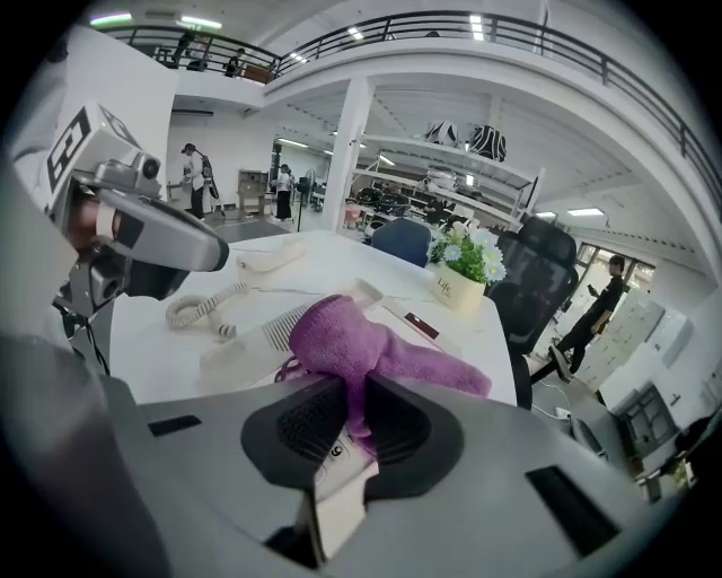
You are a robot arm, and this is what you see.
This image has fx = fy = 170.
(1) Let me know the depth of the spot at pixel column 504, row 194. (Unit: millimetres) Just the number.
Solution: 3765
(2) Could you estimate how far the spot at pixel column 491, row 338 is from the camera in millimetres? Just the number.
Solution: 290
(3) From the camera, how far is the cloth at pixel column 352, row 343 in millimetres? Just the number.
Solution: 105
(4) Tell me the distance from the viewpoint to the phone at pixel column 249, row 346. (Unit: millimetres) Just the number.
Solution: 142
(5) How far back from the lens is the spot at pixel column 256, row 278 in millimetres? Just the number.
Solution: 286
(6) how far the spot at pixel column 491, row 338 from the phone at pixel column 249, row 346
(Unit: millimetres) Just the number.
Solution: 407
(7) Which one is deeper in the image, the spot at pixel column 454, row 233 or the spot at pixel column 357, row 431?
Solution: spot at pixel column 454, row 233
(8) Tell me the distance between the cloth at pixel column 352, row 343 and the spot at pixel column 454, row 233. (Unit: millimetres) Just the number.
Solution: 359
